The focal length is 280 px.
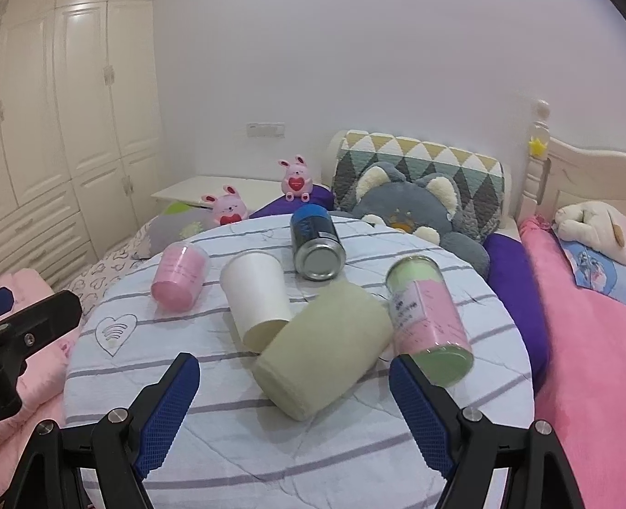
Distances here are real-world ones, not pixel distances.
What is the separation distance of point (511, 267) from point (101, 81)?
2.27 m

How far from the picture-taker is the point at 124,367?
227 millimetres

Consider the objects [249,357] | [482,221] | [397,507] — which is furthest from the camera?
[482,221]

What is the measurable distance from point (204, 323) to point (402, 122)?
111.8 cm

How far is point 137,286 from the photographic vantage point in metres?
0.34

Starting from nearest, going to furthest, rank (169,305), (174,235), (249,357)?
1. (249,357)
2. (169,305)
3. (174,235)

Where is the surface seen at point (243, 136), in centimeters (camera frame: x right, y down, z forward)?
(-38.0, -68.0, 148.2)

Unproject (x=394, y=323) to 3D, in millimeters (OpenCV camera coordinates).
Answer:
(77, 63, 250)

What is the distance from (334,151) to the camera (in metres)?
1.11

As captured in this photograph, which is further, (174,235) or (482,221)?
(174,235)

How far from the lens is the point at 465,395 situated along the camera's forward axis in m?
0.21

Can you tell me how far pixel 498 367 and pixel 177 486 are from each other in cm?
31.3

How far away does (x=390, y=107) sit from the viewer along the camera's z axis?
1054 millimetres

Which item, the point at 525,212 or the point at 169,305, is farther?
the point at 525,212

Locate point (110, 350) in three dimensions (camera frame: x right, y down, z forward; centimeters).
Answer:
(-22.4, 10.2, 24.3)

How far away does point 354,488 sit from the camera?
0.478ft

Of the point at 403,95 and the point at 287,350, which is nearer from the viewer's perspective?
the point at 287,350

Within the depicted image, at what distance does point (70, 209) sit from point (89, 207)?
142mm

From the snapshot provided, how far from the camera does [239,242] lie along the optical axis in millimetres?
447

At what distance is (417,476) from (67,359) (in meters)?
0.77

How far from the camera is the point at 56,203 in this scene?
1.18 meters

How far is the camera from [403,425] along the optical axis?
0.19 m

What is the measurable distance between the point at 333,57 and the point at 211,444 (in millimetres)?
1360
